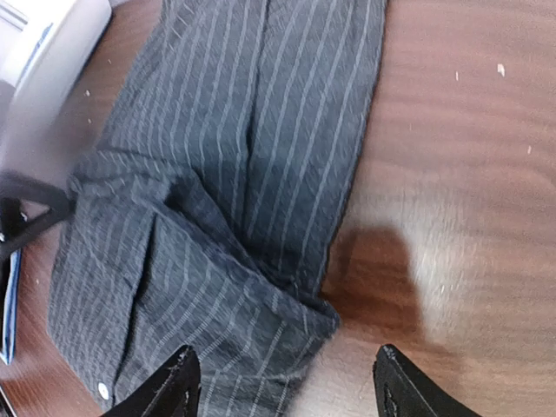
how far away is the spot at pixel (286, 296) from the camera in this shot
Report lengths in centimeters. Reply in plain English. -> The distance from the camera to the spot at pixel (286, 296) is 11.6 centimeters.
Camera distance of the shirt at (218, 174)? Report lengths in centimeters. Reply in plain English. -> From the viewpoint of this photo, the shirt at (218, 174) is 16.2 centimeters away.
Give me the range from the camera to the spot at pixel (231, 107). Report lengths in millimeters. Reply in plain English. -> From the viewpoint of this photo, the spot at pixel (231, 107) is 166 millimeters away.
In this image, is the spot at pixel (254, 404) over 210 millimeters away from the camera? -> no
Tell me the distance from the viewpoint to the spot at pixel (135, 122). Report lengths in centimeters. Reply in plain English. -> Seen from the camera, the spot at pixel (135, 122) lies at a depth of 19.1 centimeters.
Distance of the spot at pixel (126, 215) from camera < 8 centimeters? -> no
